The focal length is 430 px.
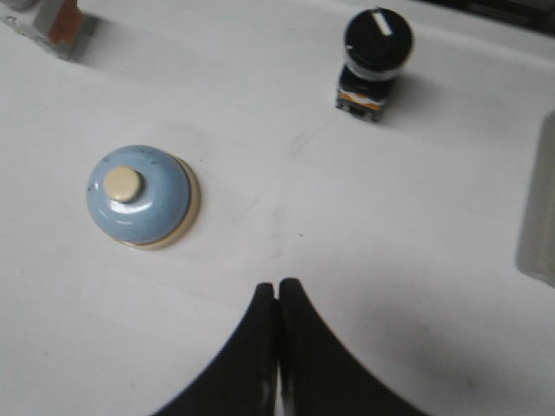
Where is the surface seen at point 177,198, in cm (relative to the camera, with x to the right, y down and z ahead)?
(-5.6, 0.1, 24.7)

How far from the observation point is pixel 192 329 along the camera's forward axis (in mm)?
257

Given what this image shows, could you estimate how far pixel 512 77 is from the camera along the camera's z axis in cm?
27.6

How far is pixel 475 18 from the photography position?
286 mm

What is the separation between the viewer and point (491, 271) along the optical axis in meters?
0.25

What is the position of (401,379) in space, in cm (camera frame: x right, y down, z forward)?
(7.2, 10.3, 24.6)

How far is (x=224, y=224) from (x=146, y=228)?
0.05m

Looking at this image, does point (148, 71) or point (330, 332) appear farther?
point (148, 71)

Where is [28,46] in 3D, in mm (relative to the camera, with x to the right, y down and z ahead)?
(-174, -107, 304)

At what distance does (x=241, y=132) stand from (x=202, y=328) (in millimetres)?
125

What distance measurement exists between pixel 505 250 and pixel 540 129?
3.15 inches

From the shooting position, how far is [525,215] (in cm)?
25.6

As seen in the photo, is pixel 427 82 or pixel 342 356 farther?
pixel 427 82

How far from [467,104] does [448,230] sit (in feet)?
0.27

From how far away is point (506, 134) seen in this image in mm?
268

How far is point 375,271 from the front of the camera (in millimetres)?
258

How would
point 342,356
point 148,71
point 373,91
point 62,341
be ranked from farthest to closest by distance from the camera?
point 148,71 → point 62,341 → point 373,91 → point 342,356

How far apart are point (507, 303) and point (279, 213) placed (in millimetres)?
143

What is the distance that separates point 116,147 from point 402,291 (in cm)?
20.3

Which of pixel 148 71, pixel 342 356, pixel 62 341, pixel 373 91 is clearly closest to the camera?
pixel 342 356

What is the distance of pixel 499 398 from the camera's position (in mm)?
241

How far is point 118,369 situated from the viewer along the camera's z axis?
0.25 metres

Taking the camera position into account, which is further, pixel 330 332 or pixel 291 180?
pixel 291 180
